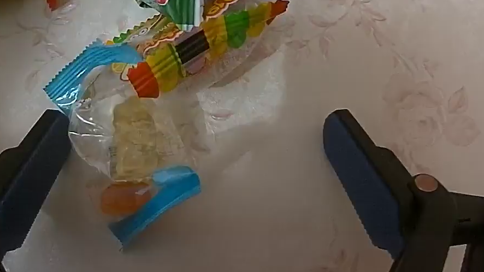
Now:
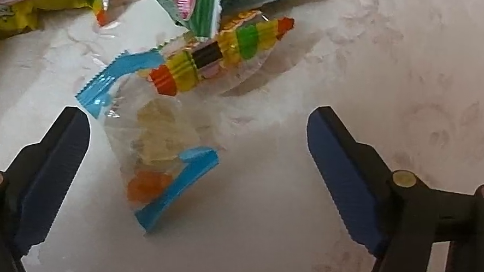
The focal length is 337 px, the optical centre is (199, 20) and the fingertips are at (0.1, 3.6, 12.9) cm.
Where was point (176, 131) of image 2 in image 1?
[155, 137]
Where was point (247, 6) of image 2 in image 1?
out of view
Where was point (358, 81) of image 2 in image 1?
[343, 67]
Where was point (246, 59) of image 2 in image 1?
[233, 48]
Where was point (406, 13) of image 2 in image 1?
out of view
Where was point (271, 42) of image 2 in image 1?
[259, 29]
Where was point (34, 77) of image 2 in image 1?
out of view
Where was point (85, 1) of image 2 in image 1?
out of view
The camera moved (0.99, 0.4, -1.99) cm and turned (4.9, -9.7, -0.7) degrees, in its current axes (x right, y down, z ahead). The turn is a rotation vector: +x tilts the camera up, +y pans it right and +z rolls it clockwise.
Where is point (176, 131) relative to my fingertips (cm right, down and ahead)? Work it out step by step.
Match in image 1: (155, 137)
Lens distortion: small
Corrected for the turn = (155, 137) rotated by (-4.9, 9.7, 0.7) degrees = (210, 169)
Shift in y = 169 − 131 = 38 px
Pixels from centre = 169 − 20 = 149 px
Depth = (focal length × move down − pixels from centre × move ahead) ÷ shift = (337 × 0.4 − 149 × (-1.99)) ÷ 38 = (134.8 − (-296.51)) ÷ 38 = 431.31 ÷ 38 = 11.4 cm
Right of the camera = (x − centre x) × depth ÷ focal length = (176 − 199) × 11.4 ÷ 337 = -0.8 cm
Down from the camera = (y − centre y) × depth ÷ focal length = (131 − 20) × 11.4 ÷ 337 = 3.8 cm
Offset = (right, down, depth) − fingertips = (-0.8, 3.8, 11.4) − (0.1, 3.6, 12.9) = (-0.9, 0.2, -1.5) cm
Between the fingers? yes
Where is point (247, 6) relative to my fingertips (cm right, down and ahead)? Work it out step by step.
Match in image 1: out of view, so can't triangulate
Depth ≈ 15.2 cm
Right of the camera = (x − centre x) × depth ÷ focal length = (247 − 199) × 15.2 ÷ 337 = 2.2 cm
Down from the camera = (y − centre y) × depth ÷ focal length = (6 − 20) × 15.2 ÷ 337 = -0.6 cm
Offset = (right, down, depth) − fingertips = (2.2, -0.6, 15.2) − (0.1, 3.6, 12.9) = (2.1, -4.2, 2.3) cm
Between the fingers? no
